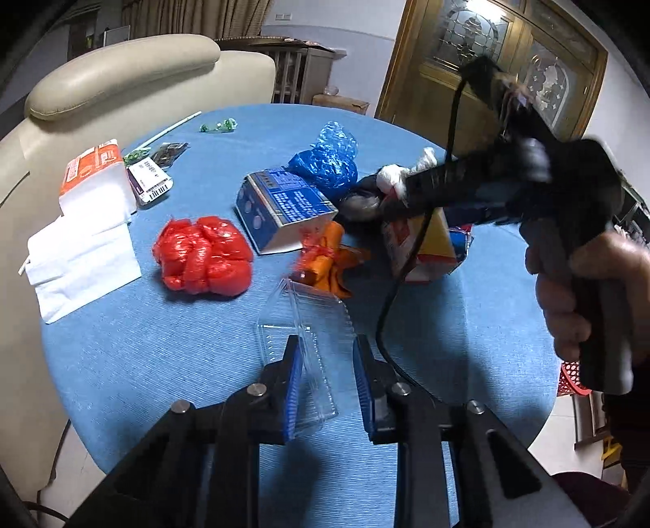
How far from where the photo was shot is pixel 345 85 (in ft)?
6.443

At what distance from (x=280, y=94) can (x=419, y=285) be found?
7.032 ft

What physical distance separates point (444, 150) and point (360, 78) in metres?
2.071

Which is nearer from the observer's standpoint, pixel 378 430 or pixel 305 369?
pixel 378 430

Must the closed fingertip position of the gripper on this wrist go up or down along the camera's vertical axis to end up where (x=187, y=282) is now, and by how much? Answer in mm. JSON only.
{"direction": "up", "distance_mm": 32}

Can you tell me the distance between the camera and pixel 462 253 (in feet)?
0.739

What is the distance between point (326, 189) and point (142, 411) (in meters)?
0.250

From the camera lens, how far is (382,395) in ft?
0.257

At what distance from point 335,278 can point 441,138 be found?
2.702 meters

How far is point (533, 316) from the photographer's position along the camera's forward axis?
0.233 metres

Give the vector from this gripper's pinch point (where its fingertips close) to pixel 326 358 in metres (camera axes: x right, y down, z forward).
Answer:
(0.002, 0.021, 0.037)

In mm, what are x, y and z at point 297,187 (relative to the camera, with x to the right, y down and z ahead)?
(-26, -87, 226)

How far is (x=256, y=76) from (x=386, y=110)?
1946 millimetres

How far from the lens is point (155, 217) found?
22.5 cm

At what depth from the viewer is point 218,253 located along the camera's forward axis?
162mm

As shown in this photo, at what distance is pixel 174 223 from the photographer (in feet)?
0.511

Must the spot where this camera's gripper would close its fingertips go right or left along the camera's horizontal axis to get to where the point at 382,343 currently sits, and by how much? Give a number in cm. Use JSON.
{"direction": "right", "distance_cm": 4.5}

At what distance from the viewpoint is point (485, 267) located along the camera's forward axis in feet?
0.884

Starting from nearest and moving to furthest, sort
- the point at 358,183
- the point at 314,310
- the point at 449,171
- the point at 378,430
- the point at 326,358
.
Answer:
the point at 378,430
the point at 449,171
the point at 326,358
the point at 314,310
the point at 358,183

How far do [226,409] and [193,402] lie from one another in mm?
89

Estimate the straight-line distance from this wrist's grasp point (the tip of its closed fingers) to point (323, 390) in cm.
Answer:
4.4

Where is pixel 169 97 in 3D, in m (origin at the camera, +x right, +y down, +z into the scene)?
(-0.364, -0.427, 0.385)

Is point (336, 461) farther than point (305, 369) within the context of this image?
No

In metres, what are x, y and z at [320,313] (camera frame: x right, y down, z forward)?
(-0.003, 0.027, 0.189)

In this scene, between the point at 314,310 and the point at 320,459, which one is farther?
the point at 314,310

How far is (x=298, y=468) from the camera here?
117mm

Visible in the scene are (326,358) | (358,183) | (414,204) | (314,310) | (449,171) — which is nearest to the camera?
(449,171)
